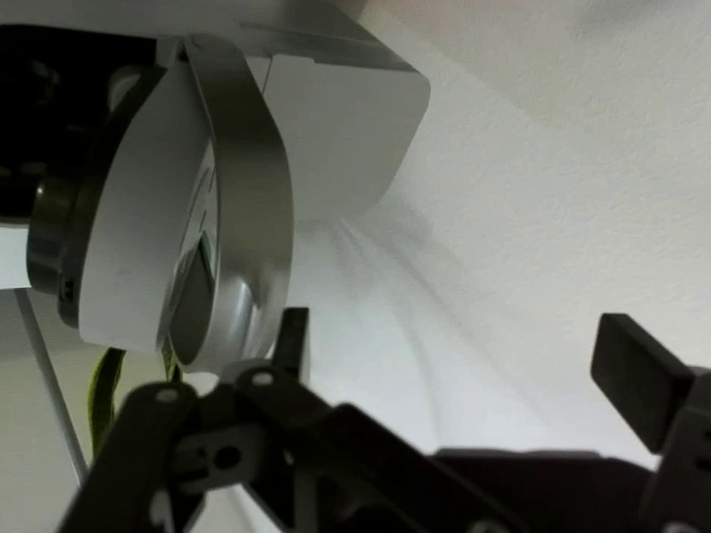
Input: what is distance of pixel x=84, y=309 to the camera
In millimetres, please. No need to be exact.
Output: about 188 mm
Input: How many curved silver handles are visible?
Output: There is one curved silver handle.
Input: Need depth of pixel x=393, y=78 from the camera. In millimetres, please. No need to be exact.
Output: about 319 mm
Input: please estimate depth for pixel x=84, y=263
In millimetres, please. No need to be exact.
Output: about 182 mm
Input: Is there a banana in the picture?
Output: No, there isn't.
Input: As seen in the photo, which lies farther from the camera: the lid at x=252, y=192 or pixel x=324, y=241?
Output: pixel x=324, y=241
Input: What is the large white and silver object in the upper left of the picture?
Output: It looks like a coffee machine seen on its side.
